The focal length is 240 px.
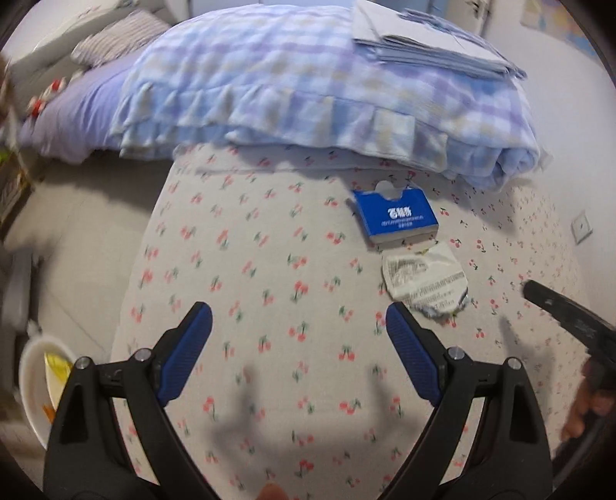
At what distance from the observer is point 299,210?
0.812 feet

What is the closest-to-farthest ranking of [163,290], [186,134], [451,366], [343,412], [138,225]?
[451,366] < [343,412] < [163,290] < [186,134] < [138,225]

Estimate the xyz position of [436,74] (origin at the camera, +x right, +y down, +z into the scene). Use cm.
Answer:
(15.6, -19.1, 18.4)

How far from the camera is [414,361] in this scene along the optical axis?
2.98 inches

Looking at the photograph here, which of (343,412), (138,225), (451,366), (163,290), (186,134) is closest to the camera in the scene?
(451,366)

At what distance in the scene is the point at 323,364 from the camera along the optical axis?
17.0cm

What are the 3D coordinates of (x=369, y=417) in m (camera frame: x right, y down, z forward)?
(0.057, 0.141, 0.146)

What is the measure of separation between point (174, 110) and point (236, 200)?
18.2 cm

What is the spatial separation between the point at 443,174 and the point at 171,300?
1.156ft

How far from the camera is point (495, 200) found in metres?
0.282

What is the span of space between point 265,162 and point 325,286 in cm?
16.6

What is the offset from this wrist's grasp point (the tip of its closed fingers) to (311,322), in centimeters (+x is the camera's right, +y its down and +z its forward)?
(1.1, 3.2, 5.8)

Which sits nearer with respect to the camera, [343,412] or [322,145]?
[343,412]

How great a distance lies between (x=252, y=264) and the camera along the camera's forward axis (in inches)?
8.41

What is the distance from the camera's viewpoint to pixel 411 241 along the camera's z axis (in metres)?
0.235

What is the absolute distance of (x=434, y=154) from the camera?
0.229m

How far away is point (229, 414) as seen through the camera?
14.4cm

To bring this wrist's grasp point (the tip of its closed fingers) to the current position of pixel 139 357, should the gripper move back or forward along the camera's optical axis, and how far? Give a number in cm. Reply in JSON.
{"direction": "back", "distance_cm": 6.7}

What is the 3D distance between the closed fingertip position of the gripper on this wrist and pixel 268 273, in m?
0.083

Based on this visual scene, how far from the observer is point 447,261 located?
22.0 centimetres

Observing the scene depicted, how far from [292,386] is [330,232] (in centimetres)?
14.9

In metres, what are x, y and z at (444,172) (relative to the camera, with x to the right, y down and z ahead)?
(0.195, -0.093, 0.262)

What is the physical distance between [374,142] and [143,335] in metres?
0.294

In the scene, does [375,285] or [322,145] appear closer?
[375,285]

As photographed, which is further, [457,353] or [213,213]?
[213,213]

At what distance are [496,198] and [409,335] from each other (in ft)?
1.198

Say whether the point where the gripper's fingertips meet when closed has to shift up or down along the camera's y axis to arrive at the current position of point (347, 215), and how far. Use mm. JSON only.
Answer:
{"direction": "up", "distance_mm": 63}
